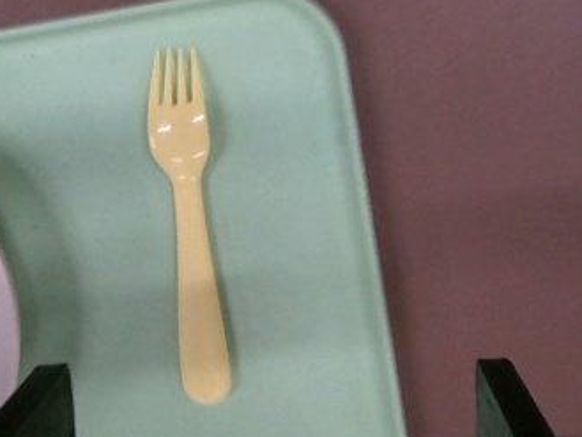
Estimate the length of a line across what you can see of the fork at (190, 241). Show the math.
Actual size ≈ 15.5 cm
Endpoints: (169, 48), (208, 403)
Size in pixels = √((208 − 169)² + (403 − 48)²) = 357 px
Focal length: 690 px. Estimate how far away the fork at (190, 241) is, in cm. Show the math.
Distance from the camera = focal length × actual size / size in pixels = 690 × 15.5 / 357 = 30.0 cm
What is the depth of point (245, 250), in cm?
29.0
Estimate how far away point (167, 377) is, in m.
0.30
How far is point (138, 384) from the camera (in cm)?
30.1
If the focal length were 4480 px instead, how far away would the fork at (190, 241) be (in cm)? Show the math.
Distance from the camera = focal length × actual size / size in pixels = 4480 × 15.5 / 357 = 194.5 cm
